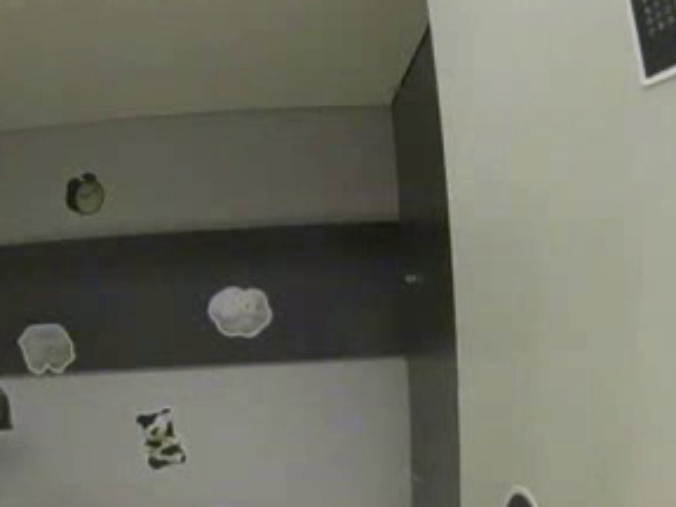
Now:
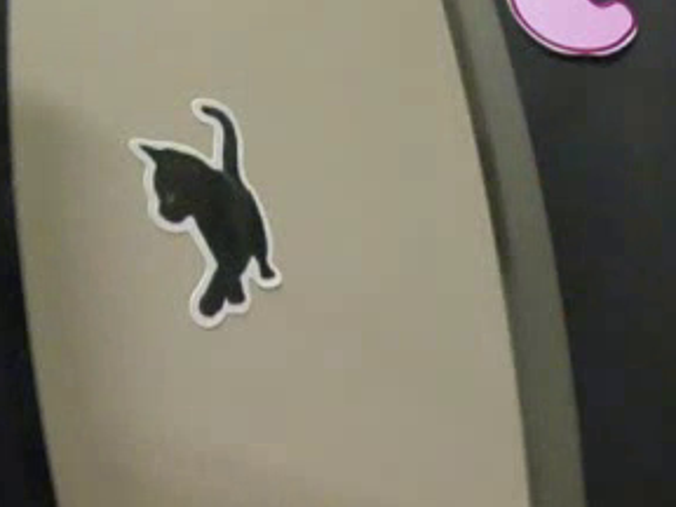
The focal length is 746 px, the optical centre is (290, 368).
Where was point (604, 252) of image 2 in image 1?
hidden
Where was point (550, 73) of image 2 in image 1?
hidden
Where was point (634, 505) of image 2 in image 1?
out of view
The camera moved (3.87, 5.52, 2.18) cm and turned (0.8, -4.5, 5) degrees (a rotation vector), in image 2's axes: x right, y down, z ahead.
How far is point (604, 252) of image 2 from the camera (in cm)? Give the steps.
In image 1: hidden, so can't triangulate
Depth by eye ~ 68.3 cm
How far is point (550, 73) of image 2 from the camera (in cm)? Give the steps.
In image 1: hidden, so can't triangulate
Depth by eye ~ 69.9 cm
